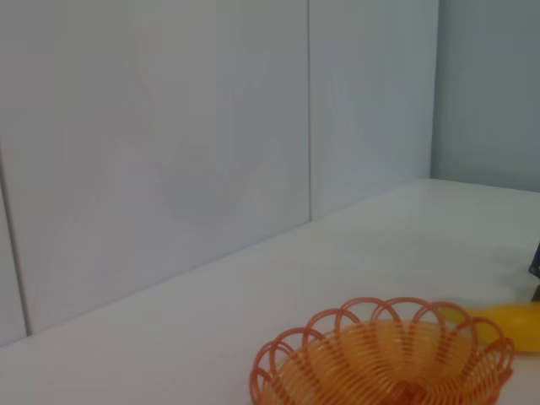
The estimated depth of the surface at (45, 123) from the camera is 39.5 cm.
The estimated depth of the basket at pixel (354, 363) from the camera is 33.8 cm.
The surface at (126, 378) lies at roughly 36.3 cm from the camera.
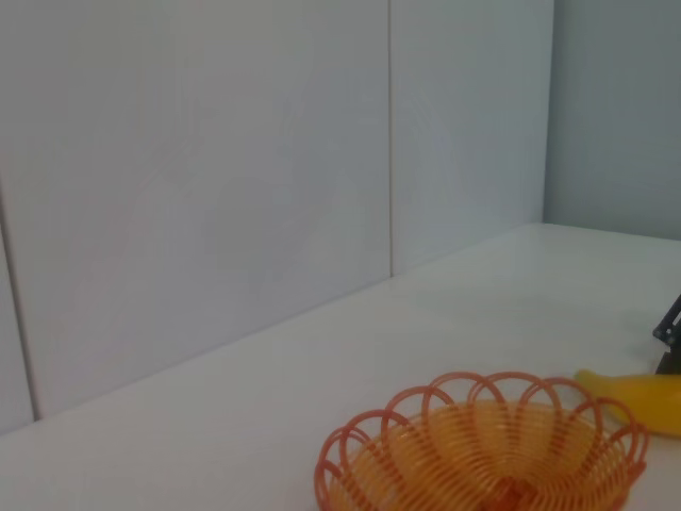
The estimated depth of the surface at (582, 61) from the camera is 83.2 cm.
The estimated depth of the basket at pixel (478, 452) from the camera is 34.2 cm.
The pale panelled wall at pixel (265, 159) lies at roughly 51.9 cm from the camera.
